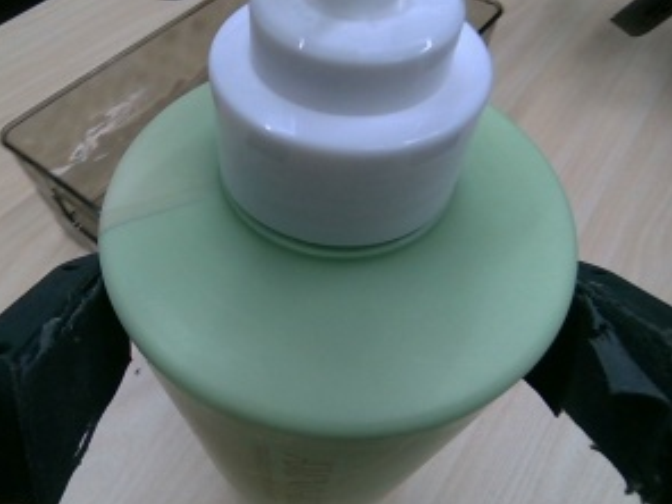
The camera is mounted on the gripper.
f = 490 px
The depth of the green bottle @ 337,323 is 69 millimeters.
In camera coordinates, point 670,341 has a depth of 72 millimeters.
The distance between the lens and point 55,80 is 370 millimeters.
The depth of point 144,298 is 70 millimeters.
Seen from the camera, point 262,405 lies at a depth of 64 millimeters.
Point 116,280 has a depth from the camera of 71 millimeters.
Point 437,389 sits 67 millimeters from the camera.
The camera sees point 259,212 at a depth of 70 millimeters.
